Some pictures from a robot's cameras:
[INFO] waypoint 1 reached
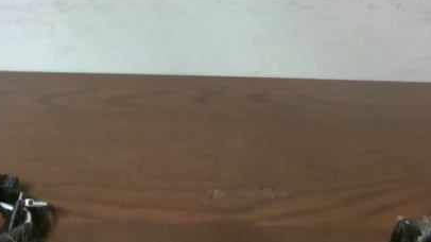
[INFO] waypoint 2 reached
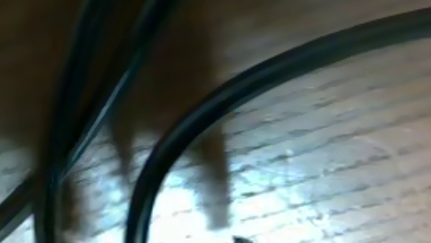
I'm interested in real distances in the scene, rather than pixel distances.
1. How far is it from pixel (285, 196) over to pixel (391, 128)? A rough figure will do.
24mm
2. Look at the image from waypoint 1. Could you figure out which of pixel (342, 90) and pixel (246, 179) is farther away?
pixel (342, 90)
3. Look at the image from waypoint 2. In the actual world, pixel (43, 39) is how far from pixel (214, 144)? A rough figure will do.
37mm
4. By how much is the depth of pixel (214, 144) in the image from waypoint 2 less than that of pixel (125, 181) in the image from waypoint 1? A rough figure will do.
268mm
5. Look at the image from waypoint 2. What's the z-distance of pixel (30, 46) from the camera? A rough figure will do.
87mm
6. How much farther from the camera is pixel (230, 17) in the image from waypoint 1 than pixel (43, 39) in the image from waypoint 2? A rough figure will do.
485mm
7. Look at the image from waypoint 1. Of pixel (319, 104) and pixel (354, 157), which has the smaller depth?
pixel (354, 157)
